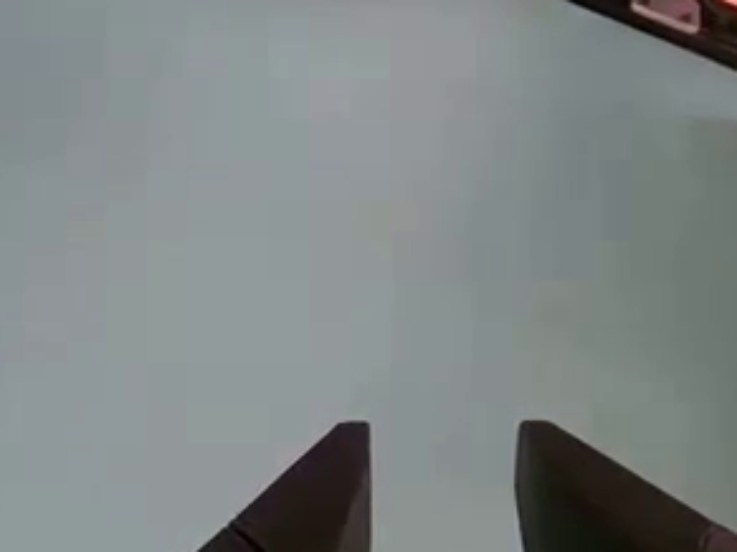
Of the mat at (89, 257) and the spot at (712, 264), the shallower in depth is the mat at (89, 257).
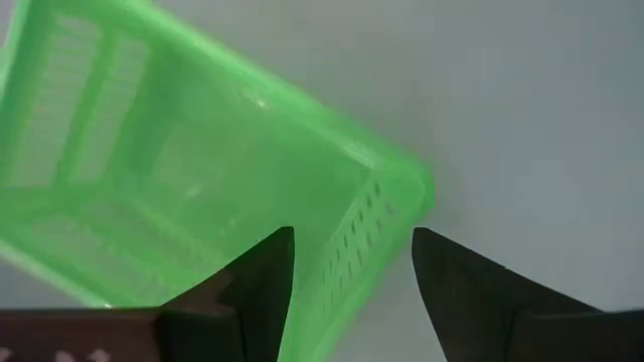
Of the green basket at (201, 172) and the spot at (590, 330), the shallower in depth is the spot at (590, 330).
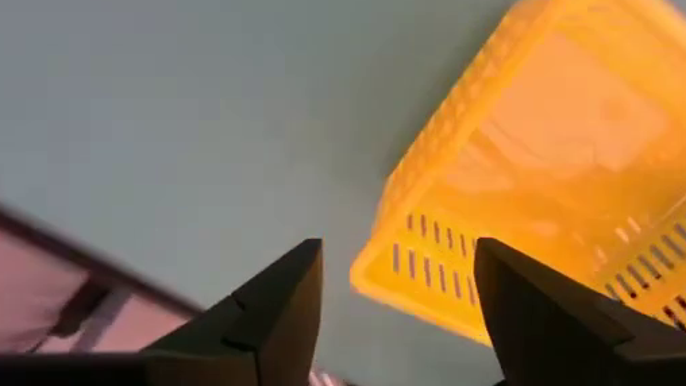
Of the spot at (613, 304) and the yellow basket at (574, 165), the shallower in depth is the spot at (613, 304).
